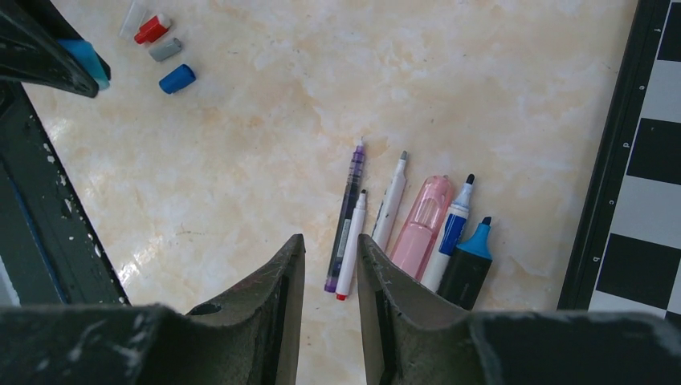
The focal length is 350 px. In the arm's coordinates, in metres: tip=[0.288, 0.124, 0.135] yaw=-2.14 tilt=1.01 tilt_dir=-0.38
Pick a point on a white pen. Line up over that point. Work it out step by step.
White pen: pixel (360, 208)
Spot straight below the gripper: (379, 239)
Gap right in the image ≈ -0.013 m
Gap up in the image ≈ 0.022 m
Image right, in the arm's axes = (cos(yaw), sin(yaw)) = (cos(-2.14), sin(-2.14)) = (-0.539, -0.842)
Image up, in the arm's axes = (-sin(yaw), cos(yaw)) = (0.842, -0.539)
Move = gap right × image right + gap up × image up = -0.013 × (-0.539, -0.842) + 0.022 × (0.842, -0.539) = (0.026, -0.001) m
Target = tip + move = (0.288, 0.124) + (0.026, -0.001) = (0.314, 0.123) m
Length of the move = √(0.026² + (-0.001)²) = 0.026 m
Already lined up (within 0.02 m)? 0.026 ≥ 0.02, so no
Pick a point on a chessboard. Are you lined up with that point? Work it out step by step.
Chessboard: pixel (622, 277)
Spot straight below the gripper: (379, 239)
Gap right in the image ≈ 0.148 m
Gap up in the image ≈ -0.022 m
Image right, in the arm's axes = (cos(yaw), sin(yaw)) = (cos(-2.14), sin(-2.14)) = (-0.539, -0.842)
Image up, in the arm's axes = (-sin(yaw), cos(yaw)) = (0.842, -0.539)
Move = gap right × image right + gap up × image up = 0.148 × (-0.539, -0.842) + (-0.022) × (0.842, -0.539) = (-0.098, -0.113) m
Target = tip + move = (0.288, 0.124) + (-0.098, -0.113) = (0.190, 0.011) m
Length of the move = √((-0.098)² + (-0.113)²) = 0.150 m
Lined up (within 0.02 m)? 0.150 ≥ 0.02, so no
